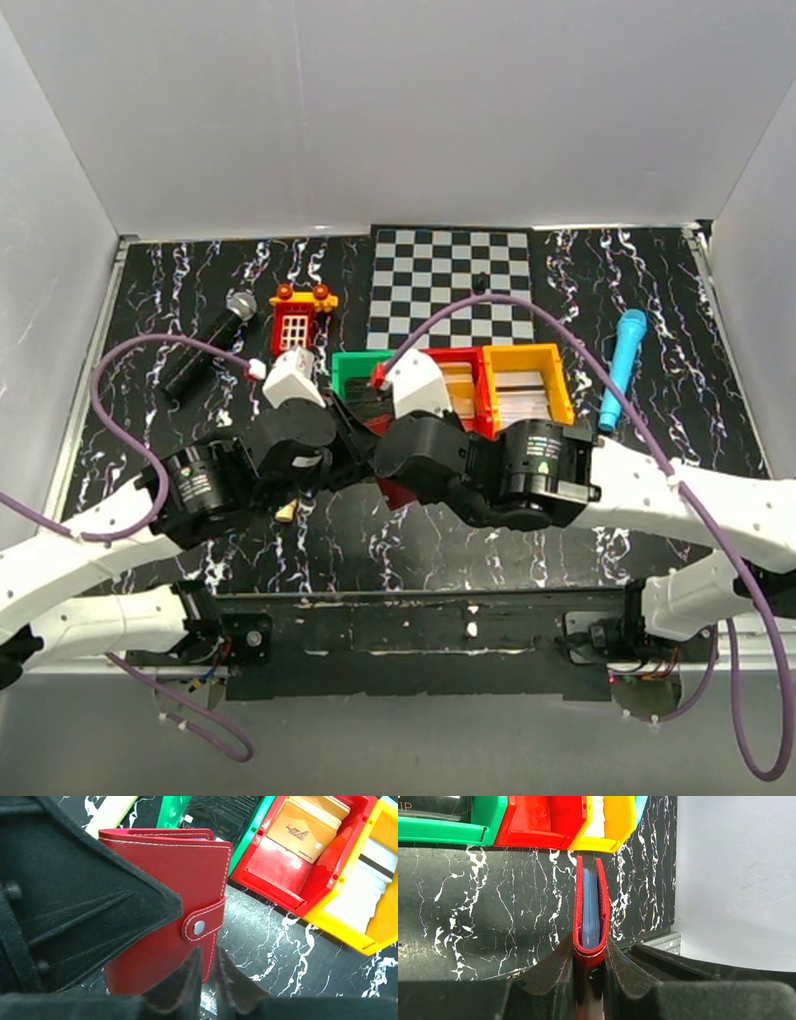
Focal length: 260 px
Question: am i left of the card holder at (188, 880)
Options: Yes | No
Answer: No

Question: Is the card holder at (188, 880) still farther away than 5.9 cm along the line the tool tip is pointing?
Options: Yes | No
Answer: No

